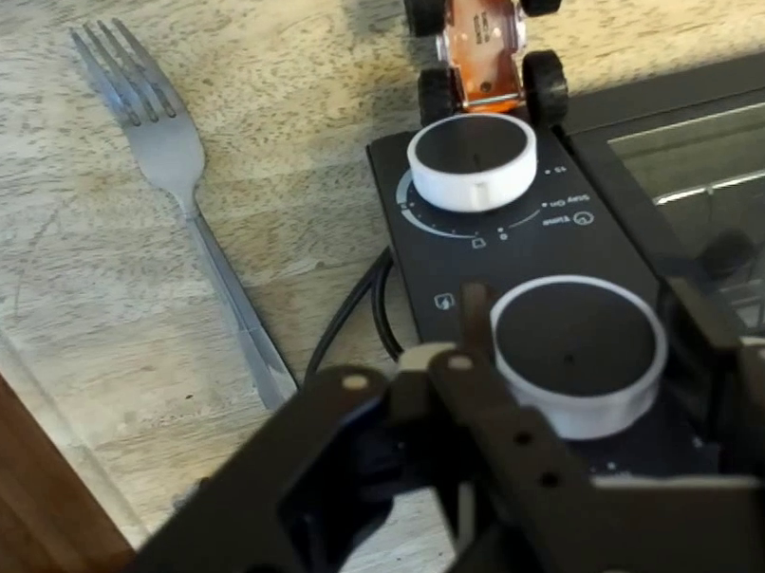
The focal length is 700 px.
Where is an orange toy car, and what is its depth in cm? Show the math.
Location: (463, 10)
Edges: (408, 20), (544, 14)
Apparent size = sqrt((544 - 408)^2 + (20 - 14)^2) = 136 px
Real size ≈ 4.8 cm
Distance from the camera = focal length * real size / apparent size = 700 * 4.8 / 136 = 24.7 cm
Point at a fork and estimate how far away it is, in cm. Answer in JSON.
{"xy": [134, 86], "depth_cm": 25.9}
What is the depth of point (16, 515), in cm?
156.2
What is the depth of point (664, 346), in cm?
15.6
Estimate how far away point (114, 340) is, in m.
0.321
